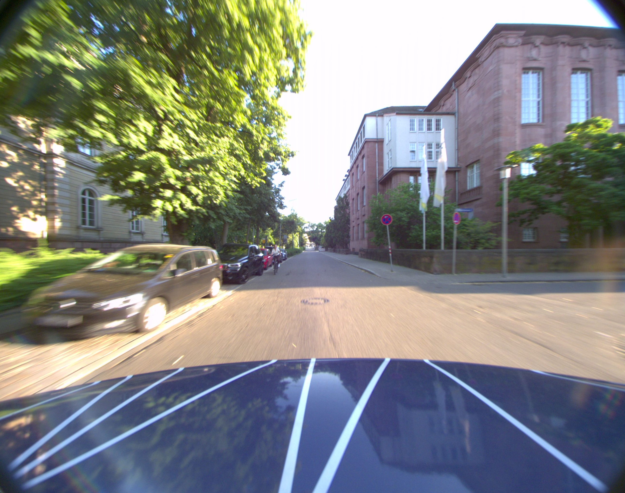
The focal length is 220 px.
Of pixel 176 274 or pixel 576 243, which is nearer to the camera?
pixel 176 274

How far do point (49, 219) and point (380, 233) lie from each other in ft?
84.3

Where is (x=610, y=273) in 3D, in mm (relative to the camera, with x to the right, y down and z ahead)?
(15062, 1244, 11154)

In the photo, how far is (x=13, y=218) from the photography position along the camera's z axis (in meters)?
14.2

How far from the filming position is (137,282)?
170 inches

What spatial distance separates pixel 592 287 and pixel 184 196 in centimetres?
1886

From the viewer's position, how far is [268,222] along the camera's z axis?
2716cm

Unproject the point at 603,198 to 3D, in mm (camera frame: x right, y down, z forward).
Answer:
(15193, -2653, 11523)

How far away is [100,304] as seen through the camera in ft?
11.6

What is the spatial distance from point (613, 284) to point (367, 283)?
10.2 meters

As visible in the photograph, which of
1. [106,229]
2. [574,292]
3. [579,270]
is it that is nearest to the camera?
[574,292]

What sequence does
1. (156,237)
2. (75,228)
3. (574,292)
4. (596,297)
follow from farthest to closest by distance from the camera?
(156,237)
(75,228)
(574,292)
(596,297)

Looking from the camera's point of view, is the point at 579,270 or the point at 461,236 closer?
the point at 579,270

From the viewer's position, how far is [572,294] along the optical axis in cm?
714

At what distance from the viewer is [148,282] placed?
14.2 feet

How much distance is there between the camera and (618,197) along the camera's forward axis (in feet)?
37.2

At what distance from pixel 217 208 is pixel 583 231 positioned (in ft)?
76.6

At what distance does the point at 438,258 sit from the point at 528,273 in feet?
15.3

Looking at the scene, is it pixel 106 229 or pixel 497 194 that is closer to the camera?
pixel 497 194

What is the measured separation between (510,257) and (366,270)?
7.16 meters

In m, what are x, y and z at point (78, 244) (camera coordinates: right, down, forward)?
(-18.91, -0.37, 17.65)

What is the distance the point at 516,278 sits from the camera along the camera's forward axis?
10.2m

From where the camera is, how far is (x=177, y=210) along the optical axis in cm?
985
